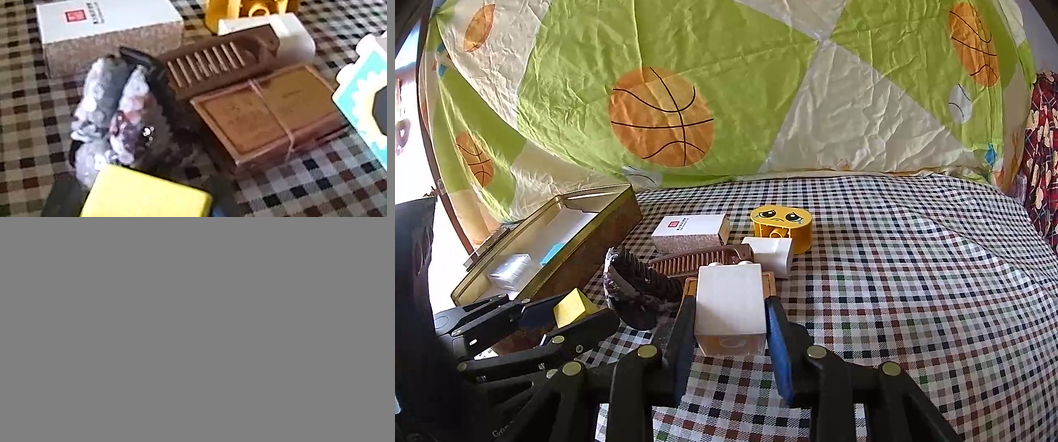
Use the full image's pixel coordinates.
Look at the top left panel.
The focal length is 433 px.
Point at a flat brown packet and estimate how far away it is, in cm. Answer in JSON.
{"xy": [268, 115], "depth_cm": 19.1}
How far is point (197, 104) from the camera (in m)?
0.196
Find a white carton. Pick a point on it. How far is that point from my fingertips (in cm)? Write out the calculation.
Where the fingertips would meet: at (138, 190), depth ≈ 13.1 cm
White carton: at (106, 30), depth ≈ 22.8 cm
Forward = object depth - fingertip depth = 22.8 - 13.1 = 9.7 cm
Right of the fingertips ≈ -1.7 cm
Down from the fingertips ≈ -6.0 cm
Total distance = √(forward² + right² + down²) = √(9.7² + (-1.7)² + (-6.0)²) = 11.5 cm
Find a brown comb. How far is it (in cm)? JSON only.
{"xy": [222, 59], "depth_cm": 20.8}
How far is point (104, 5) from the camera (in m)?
0.247
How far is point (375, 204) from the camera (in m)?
0.169
